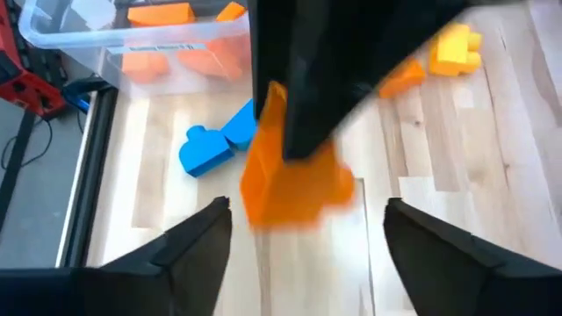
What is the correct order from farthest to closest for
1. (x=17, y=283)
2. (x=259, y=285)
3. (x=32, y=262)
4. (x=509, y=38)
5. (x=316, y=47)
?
(x=32, y=262), (x=509, y=38), (x=259, y=285), (x=316, y=47), (x=17, y=283)

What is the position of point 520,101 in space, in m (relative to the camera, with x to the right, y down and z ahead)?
(0.319, -0.080, 0.379)

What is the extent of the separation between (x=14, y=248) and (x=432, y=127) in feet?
5.55

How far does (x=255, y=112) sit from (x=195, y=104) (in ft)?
1.08

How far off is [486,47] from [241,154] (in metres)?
0.38

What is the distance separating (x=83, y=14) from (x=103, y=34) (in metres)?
0.12

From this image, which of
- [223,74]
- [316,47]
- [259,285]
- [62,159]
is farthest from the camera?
[62,159]

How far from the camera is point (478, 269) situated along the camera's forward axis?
61mm

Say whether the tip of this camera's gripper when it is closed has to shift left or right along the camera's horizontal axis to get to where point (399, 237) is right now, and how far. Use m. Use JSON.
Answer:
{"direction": "right", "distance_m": 0.028}

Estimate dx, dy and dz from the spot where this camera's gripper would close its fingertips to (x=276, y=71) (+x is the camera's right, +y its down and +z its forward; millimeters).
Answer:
(-13, -54, 2)

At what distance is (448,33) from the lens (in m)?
0.38

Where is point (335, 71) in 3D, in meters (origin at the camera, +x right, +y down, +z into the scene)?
(0.013, -0.023, 0.073)

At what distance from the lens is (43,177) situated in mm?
1331

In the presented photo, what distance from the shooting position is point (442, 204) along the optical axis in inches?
13.75

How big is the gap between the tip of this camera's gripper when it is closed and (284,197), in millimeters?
11

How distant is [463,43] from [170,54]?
14.77 inches

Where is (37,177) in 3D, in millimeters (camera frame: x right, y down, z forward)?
(-1168, 81, 1334)

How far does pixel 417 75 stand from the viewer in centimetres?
37.3

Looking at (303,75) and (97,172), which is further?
(97,172)

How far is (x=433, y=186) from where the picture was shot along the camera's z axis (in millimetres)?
356

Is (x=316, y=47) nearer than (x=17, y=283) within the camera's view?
No

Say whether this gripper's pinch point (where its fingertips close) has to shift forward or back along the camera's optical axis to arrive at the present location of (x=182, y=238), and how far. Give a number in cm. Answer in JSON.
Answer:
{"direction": "back", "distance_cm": 3.8}

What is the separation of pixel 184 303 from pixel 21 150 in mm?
1827

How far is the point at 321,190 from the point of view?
11.0 cm

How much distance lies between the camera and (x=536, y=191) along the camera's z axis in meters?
0.34

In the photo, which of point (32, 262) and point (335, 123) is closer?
point (335, 123)

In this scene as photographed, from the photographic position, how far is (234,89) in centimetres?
41.5
